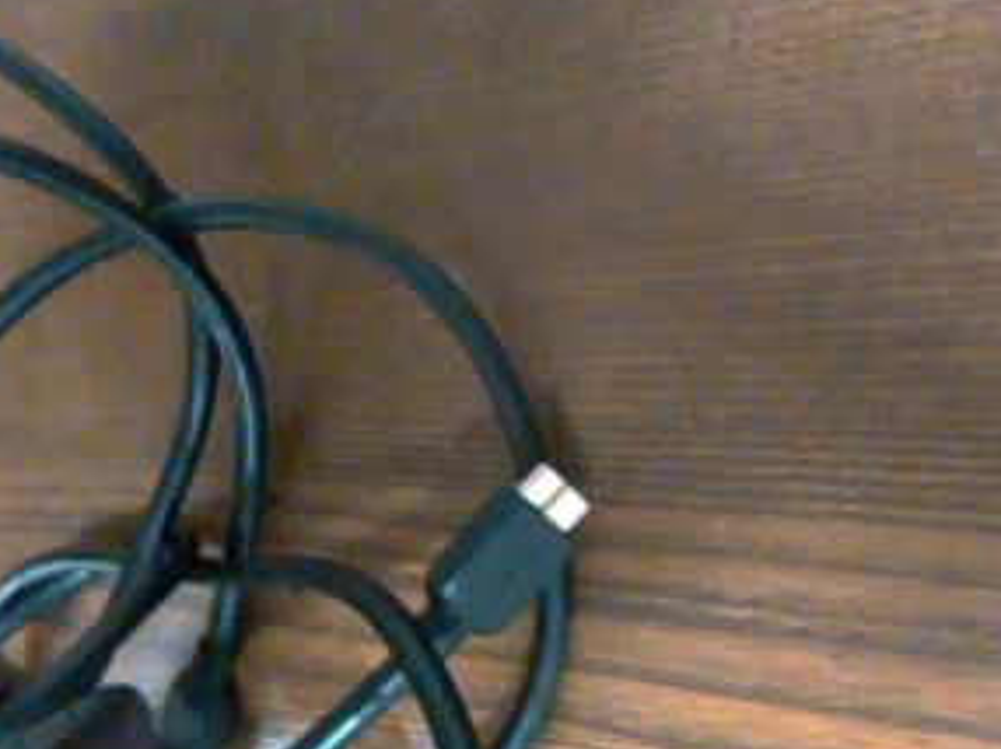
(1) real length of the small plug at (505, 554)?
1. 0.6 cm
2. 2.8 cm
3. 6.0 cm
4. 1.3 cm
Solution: 2. 2.8 cm
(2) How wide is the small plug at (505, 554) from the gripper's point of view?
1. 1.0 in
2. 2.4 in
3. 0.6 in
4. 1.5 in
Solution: 3. 0.6 in
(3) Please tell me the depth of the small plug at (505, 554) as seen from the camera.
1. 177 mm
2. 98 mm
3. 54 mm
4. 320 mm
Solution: 1. 177 mm
